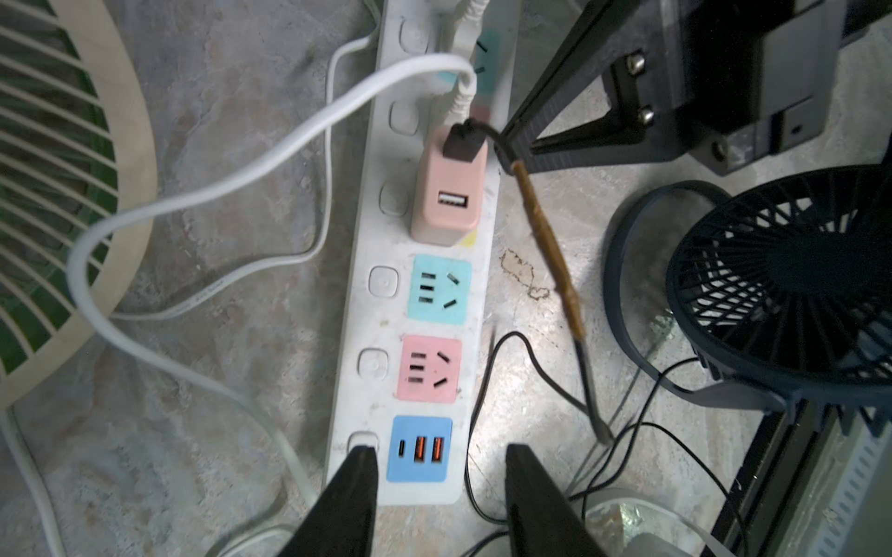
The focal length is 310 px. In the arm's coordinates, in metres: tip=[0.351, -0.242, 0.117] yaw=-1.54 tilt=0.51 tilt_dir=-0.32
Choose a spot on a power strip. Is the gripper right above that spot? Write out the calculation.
Power strip: at (416, 296)
Spot straight below the gripper: (415, 382)
Gap right in the image ~ 0.000 m
Gap up in the image ~ 0.044 m
Image right, in the arm's axes = (cos(yaw), sin(yaw)) = (cos(-1.54), sin(-1.54)) = (0.031, -1.000)
Image up, in the arm's axes = (-sin(yaw), cos(yaw)) = (1.000, 0.031)
Move = gap right * image right + gap up * image up = 0.000 * (0.031, -1.000) + 0.044 * (1.000, 0.031) = (0.044, 0.001) m
New position = tip + move = (0.351, -0.242) + (0.044, 0.001) = (0.395, -0.241) m
Length of the move = sqrt(0.044**2 + 0.001**2) = 0.044 m
Lined up (within 0.02 m)? 0.044 >= 0.02, so no
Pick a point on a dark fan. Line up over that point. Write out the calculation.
Dark fan: at (778, 275)
Spot straight below the gripper: (415, 382)
Gap right in the image ~ 0.194 m
Gap up in the image ~ 0.053 m
Image right, in the arm's axes = (cos(yaw), sin(yaw)) = (cos(-1.54), sin(-1.54)) = (0.031, -1.000)
Image up, in the arm's axes = (-sin(yaw), cos(yaw)) = (1.000, 0.031)
Move = gap right * image right + gap up * image up = 0.194 * (0.031, -1.000) + 0.053 * (1.000, 0.031) = (0.059, -0.192) m
New position = tip + move = (0.351, -0.242) + (0.059, -0.192) = (0.410, -0.434) m
Length of the move = sqrt(0.059**2 + (-0.192)**2) = 0.201 m
Lined up already (within 0.02 m)? 0.201 >= 0.02, so no
